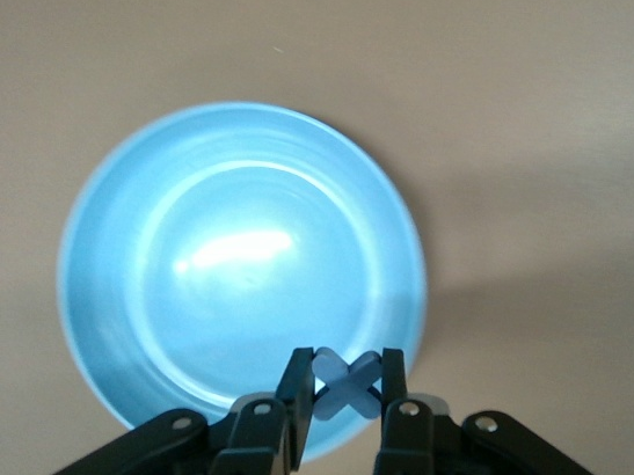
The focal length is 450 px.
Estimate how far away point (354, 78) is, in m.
0.261
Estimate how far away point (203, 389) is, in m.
0.261
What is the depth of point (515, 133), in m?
0.259
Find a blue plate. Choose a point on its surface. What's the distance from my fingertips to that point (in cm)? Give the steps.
Where the fingertips would meet: at (346, 391), depth ≈ 16.4 cm
Blue plate: at (238, 236), depth ≈ 26.1 cm
Forward = object depth − fingertip depth = 26.1 − 16.4 = 9.7 cm
Right of the fingertips ≈ -6.9 cm
Down from the fingertips ≈ -5.3 cm
Distance = √(forward² + right² + down²) = √(9.7² + (-6.9)² + (-5.3)²) = 13.0 cm
